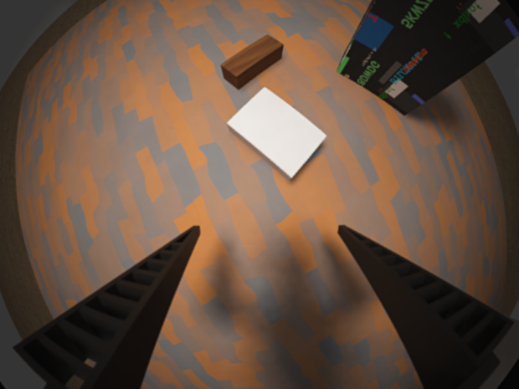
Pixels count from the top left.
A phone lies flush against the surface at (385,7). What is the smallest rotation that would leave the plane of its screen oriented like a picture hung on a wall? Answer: 0°.
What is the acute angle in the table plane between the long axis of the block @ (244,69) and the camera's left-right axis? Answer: 44°.
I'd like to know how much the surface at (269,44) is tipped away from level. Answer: 0°.
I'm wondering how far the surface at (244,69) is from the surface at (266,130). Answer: 0.068 m.
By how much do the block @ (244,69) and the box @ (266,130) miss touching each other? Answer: 0.025 m.
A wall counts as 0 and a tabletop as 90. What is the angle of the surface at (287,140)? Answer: 90°.
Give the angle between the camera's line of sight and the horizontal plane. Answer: 87°.
